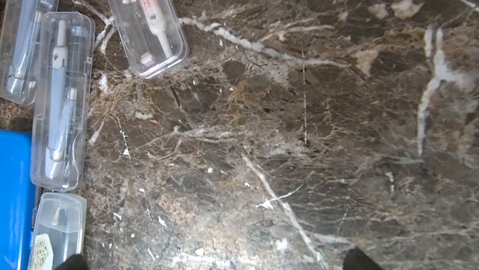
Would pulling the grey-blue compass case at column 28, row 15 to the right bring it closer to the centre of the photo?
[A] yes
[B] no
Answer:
[A] yes
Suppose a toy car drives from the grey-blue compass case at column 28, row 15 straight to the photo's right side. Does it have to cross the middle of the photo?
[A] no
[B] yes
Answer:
[B] yes
